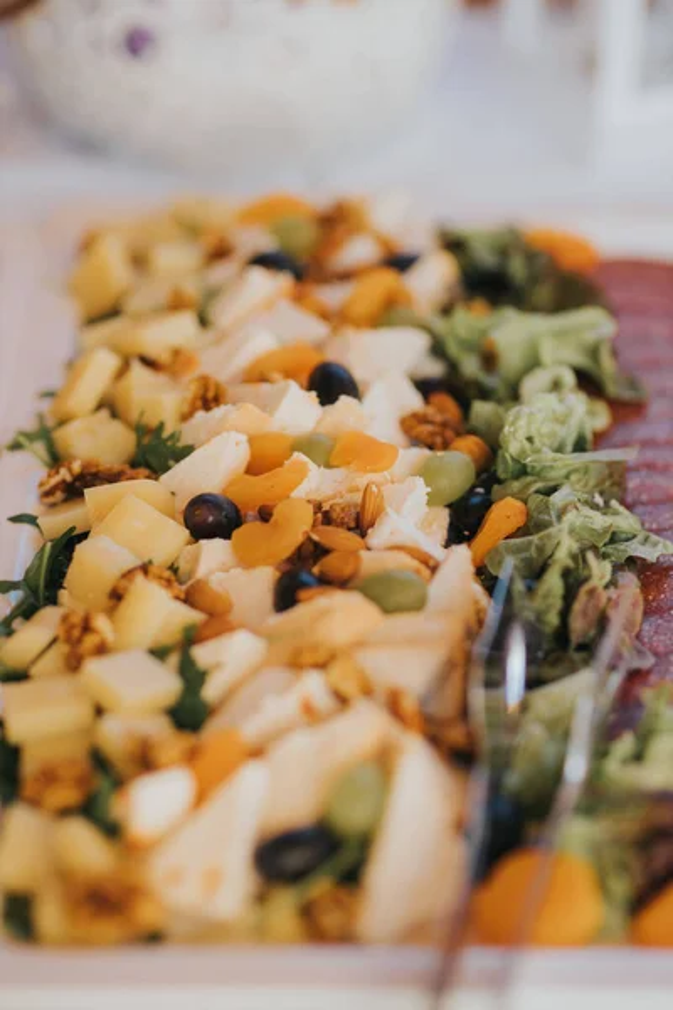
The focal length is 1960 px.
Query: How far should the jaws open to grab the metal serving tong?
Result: Approx. 28mm.
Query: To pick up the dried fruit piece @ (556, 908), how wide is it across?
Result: Approx. 33mm.
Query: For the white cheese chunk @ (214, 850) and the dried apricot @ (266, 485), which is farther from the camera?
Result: The dried apricot.
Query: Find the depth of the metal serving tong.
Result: Approx. 524mm.
